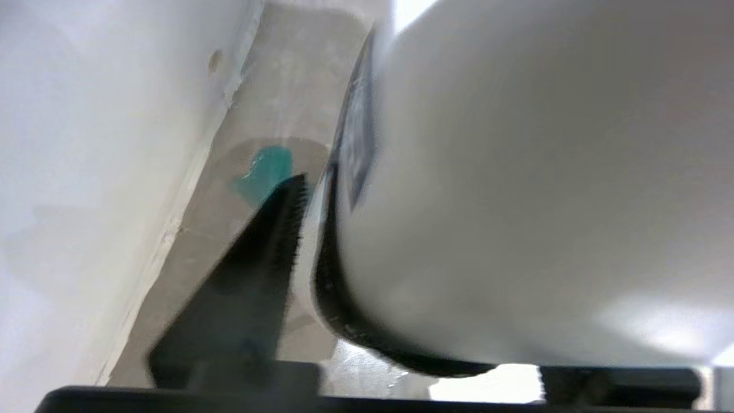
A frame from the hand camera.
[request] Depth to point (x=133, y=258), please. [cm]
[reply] Roughly 20.9 centimetres from the viewpoint.
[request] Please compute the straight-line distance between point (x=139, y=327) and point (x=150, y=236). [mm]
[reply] Around 52 millimetres.
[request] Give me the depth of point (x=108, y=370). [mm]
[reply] The camera is 205 millimetres from point (x=108, y=370).
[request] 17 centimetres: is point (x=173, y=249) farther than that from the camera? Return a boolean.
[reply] true
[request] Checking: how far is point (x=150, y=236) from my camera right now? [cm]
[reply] The depth is 22.0 centimetres.
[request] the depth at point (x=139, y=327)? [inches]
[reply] Point (x=139, y=327) sits about 8.4 inches away.
